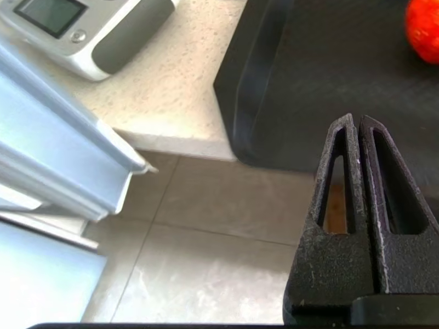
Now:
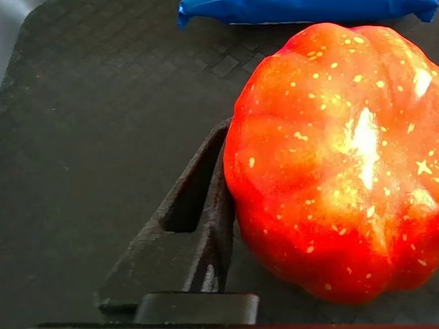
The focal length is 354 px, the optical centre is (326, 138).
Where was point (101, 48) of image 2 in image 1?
out of view
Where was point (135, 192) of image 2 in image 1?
[347, 31]
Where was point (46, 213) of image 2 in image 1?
[314, 33]
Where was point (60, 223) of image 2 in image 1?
[319, 36]
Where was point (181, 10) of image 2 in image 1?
out of view
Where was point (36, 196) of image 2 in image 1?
[310, 27]
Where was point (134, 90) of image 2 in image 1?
out of view
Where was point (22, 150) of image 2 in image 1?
[305, 12]
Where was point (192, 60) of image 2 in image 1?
out of view
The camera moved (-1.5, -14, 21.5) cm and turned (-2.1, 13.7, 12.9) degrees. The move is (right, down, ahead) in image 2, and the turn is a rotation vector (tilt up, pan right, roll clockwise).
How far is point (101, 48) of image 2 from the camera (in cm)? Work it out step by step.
Same point in image 1: out of view, so can't triangulate
Estimated depth ≈ 17.9 cm
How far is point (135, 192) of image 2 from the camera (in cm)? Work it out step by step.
Same point in image 1: (347, 31)
Lens distortion: small
Corrected for the turn = (347, 31) rotated by (2.1, -13.7, -12.9) degrees = (235, 22)
Shift in y = 22 - 192 = -170 px
Pixels from centre = 22 - 138 = -116 px
Depth = (focal length × move down - pixels from centre × move ahead) / shift = (354 × (-14) - (-116) × 21.5) / (-170) = (-4956 - (-2494)) / (-170) = -2462 / (-170) = 14.5 cm
